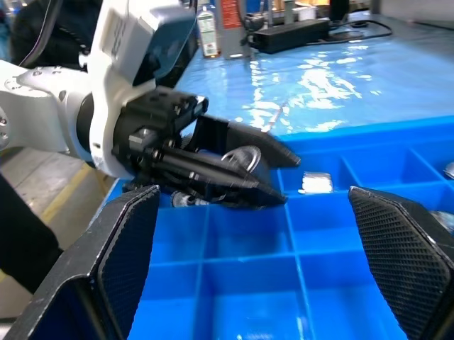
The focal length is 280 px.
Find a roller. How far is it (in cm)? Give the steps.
Pixel: (316, 183)
Endpoints: (302, 183), (332, 183)
Apparent size = 332 - 302 = 30 px
True size ≈ 2.2 cm
Distance = focal length * true size / apparent size = 280 * 2.2 / 30 = 20.5 cm
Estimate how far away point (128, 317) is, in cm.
6.9
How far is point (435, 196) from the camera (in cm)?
19.0
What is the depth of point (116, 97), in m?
0.147
